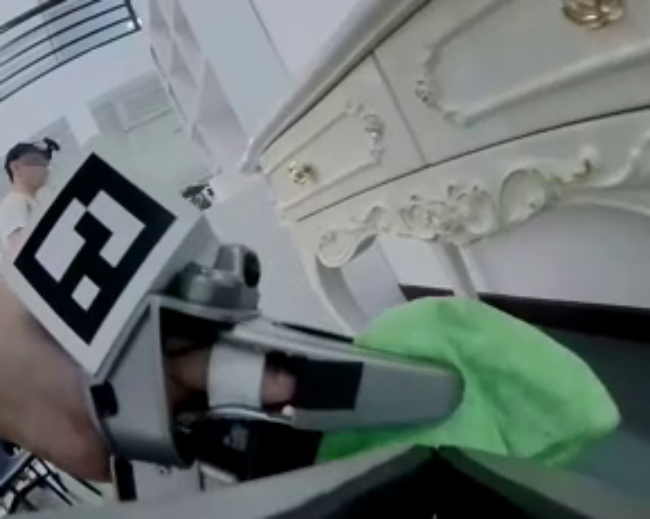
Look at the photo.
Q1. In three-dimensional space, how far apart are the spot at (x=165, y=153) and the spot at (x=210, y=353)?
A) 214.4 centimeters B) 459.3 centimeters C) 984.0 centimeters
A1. B) 459.3 centimeters

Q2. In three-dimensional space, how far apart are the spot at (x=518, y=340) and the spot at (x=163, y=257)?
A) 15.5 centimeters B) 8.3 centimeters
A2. A) 15.5 centimeters

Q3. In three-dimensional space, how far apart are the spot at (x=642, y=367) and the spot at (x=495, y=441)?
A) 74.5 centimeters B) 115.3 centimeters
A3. A) 74.5 centimeters

